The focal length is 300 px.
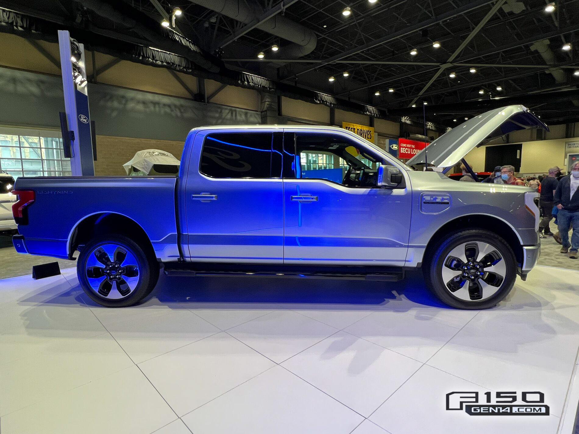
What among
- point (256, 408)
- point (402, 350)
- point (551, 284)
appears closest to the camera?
point (256, 408)

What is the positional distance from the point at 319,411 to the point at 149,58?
9878 mm

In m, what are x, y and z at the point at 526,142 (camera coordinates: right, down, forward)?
(19.17, -5.98, 24.42)

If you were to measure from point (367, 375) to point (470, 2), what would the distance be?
974 cm

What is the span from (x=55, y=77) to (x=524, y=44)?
602 inches

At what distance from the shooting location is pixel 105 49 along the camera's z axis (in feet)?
26.8

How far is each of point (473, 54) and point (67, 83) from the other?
42.3 feet

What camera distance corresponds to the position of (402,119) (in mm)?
19625

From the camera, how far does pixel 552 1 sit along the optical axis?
28.1 feet

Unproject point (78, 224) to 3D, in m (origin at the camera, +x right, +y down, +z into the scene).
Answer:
(-2.11, 0.08, 3.02)

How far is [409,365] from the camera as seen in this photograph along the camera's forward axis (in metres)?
2.12

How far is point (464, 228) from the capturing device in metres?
2.89

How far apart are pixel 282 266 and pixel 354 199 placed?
3.17 feet

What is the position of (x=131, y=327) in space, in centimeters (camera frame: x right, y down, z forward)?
(-141, 99, 270)

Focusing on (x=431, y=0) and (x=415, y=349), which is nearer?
(x=415, y=349)

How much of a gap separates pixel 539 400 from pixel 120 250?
137 inches

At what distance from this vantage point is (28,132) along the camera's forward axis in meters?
8.81

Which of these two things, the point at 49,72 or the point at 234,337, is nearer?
the point at 234,337

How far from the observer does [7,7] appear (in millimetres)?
6852

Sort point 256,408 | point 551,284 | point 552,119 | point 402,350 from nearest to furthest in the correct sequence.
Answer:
point 256,408, point 402,350, point 551,284, point 552,119

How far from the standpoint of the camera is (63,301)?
3.30 meters

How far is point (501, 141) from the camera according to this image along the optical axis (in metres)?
26.2
